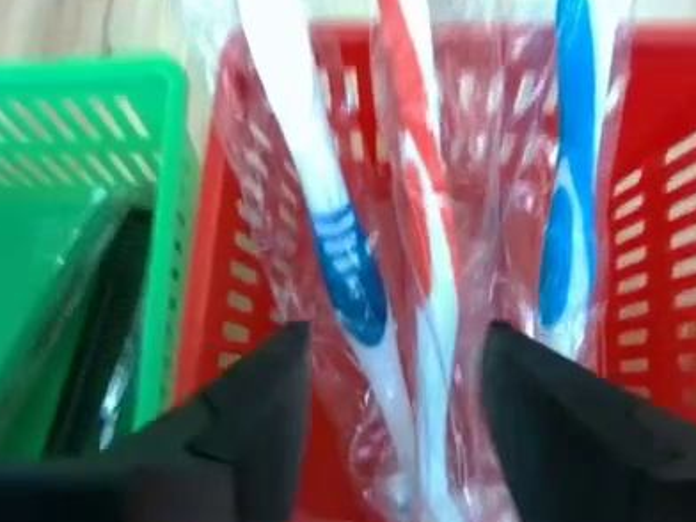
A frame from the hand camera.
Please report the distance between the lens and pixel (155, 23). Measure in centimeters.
About 19.8 cm
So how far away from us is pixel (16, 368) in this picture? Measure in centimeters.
About 17.2 cm
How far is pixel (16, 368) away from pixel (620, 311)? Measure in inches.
About 6.9 in
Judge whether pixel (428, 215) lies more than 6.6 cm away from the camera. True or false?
True
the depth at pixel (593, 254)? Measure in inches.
About 4.7 in
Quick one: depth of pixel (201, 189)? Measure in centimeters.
About 12.3 cm
